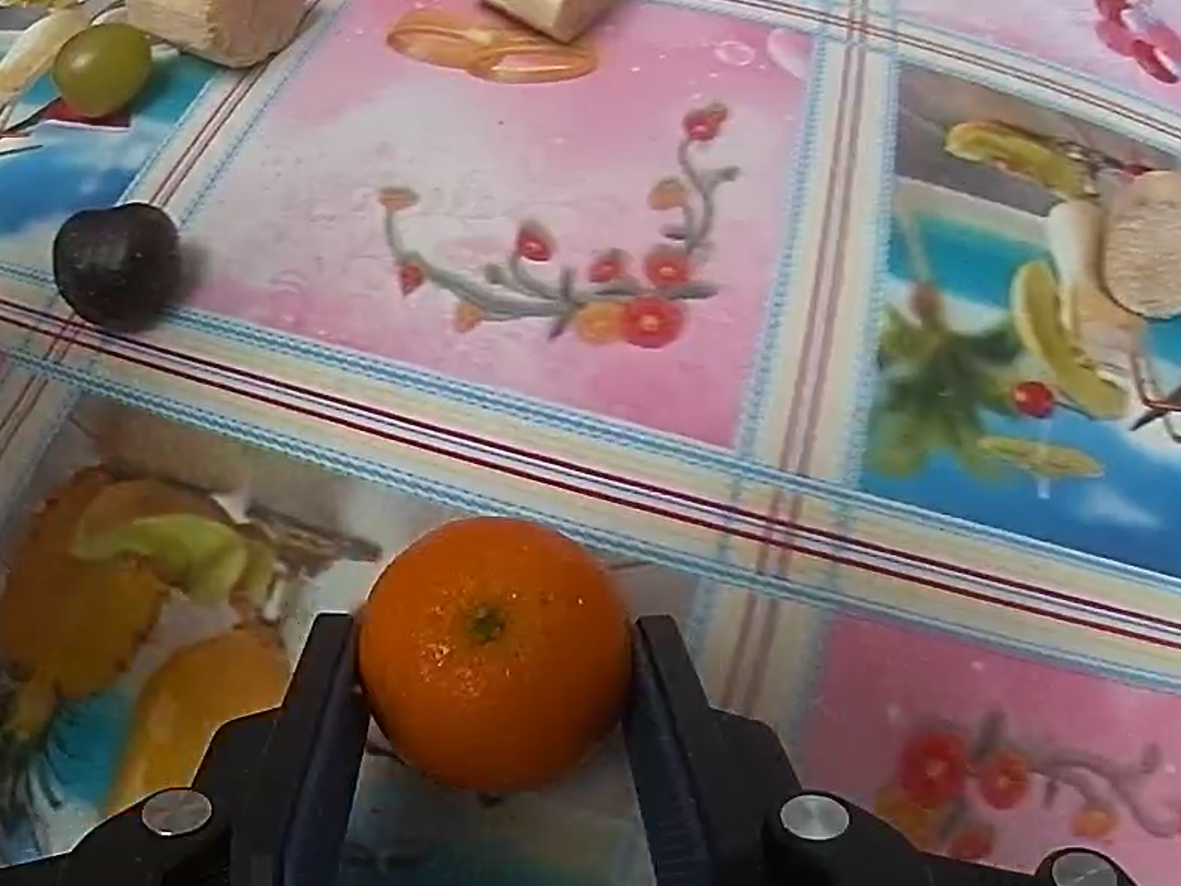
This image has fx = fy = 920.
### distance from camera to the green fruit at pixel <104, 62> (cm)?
~20.3cm

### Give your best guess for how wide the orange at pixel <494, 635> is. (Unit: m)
~0.033m

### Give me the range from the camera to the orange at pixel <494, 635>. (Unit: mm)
~100mm

